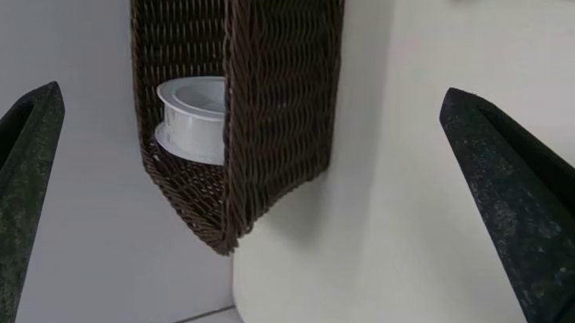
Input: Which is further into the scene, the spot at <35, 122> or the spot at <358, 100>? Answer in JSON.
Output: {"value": "spot at <358, 100>"}
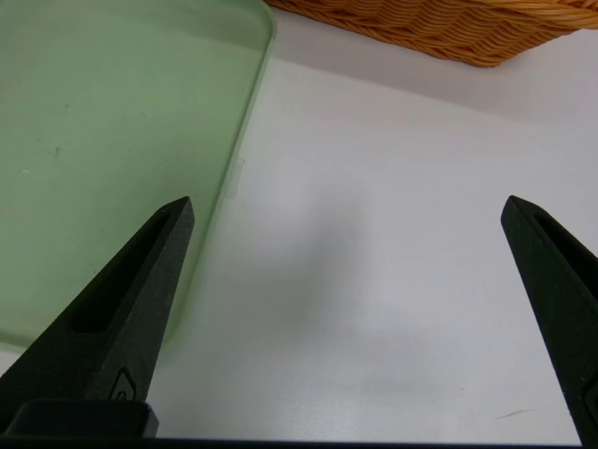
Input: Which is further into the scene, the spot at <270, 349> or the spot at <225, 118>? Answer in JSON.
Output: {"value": "spot at <225, 118>"}
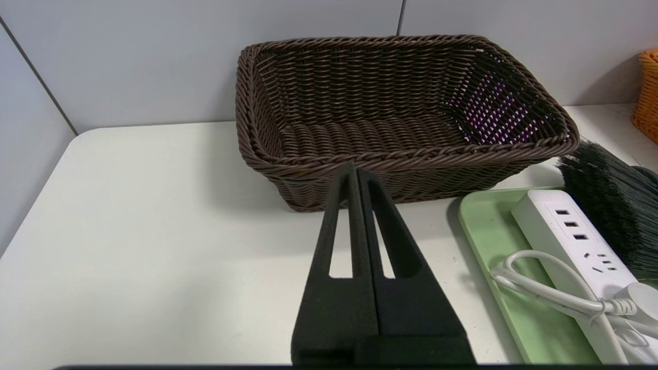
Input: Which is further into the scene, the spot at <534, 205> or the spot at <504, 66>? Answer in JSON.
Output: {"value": "spot at <504, 66>"}
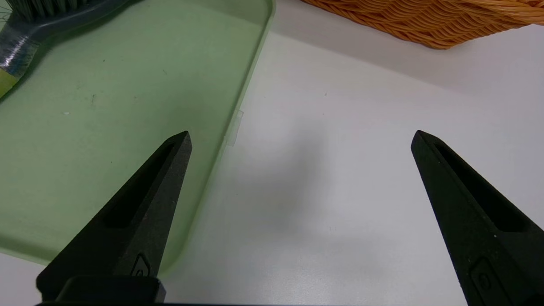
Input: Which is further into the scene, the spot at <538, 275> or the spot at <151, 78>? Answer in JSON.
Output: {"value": "spot at <151, 78>"}
